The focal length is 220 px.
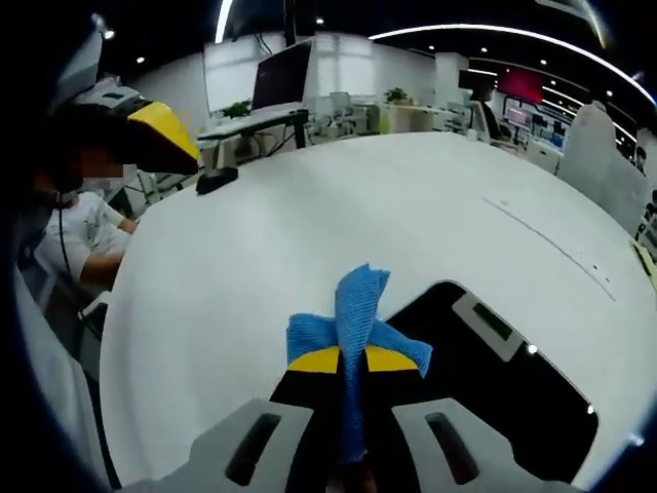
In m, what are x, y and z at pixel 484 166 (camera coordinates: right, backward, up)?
(0.349, -0.418, 0.209)

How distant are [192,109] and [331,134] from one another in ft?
9.55

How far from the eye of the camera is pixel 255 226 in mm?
256

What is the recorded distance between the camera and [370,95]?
4025mm

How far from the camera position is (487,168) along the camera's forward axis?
1.340 ft

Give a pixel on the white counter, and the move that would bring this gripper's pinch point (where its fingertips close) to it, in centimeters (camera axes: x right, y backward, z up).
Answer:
[308,216], offset (-5.3, -13.6, 10.0)

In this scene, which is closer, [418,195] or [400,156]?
[418,195]

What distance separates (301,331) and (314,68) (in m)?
5.02

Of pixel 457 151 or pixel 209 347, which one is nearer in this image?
pixel 209 347

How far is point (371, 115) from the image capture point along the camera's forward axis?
3.65m

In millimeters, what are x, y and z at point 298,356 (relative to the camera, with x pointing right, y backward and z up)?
(-26, -118, -64)

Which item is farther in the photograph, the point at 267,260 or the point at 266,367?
the point at 267,260

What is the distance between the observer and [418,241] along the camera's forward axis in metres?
0.21

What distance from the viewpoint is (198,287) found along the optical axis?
0.596 feet

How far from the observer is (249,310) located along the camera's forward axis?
0.16 metres

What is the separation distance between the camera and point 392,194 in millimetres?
296

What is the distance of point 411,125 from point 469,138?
317.4cm

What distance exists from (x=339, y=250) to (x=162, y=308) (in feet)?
0.65
